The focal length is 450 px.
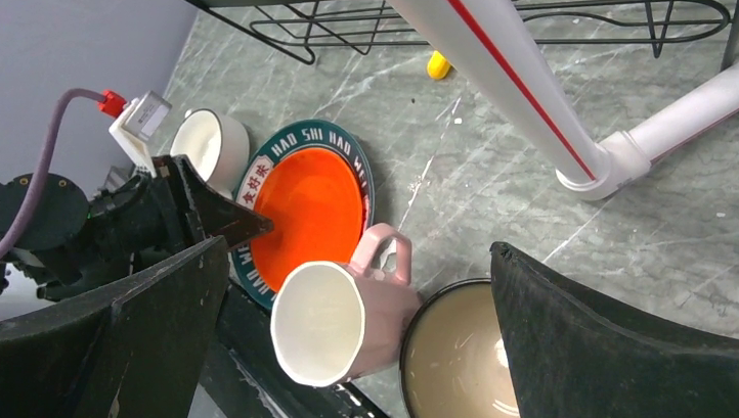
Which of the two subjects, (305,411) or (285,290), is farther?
(305,411)

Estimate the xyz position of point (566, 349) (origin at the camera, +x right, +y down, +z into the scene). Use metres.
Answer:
(0.040, 0.028, 0.090)

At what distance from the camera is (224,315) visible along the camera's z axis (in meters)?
0.522

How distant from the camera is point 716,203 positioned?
0.277m

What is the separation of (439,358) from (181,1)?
0.703 m

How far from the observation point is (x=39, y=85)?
0.632 meters

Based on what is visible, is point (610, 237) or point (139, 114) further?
point (139, 114)

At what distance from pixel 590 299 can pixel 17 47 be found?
77.1cm

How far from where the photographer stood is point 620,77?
0.322 metres

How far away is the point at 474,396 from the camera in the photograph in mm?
321

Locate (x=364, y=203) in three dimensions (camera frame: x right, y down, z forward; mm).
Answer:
(-4, -5, 414)

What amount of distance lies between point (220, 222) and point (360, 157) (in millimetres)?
148

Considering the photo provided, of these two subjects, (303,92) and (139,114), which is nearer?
(139,114)

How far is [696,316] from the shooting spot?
0.898 feet

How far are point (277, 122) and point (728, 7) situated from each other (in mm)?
429

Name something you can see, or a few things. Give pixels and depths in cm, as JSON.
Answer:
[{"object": "pink mug", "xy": [341, 328], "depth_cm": 33.4}, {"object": "tabletop", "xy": [667, 236], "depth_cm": 28.9}, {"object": "tan-inside bowl", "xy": [453, 370], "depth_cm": 32.2}]

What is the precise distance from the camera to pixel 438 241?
0.384 m

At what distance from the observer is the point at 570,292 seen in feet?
0.318
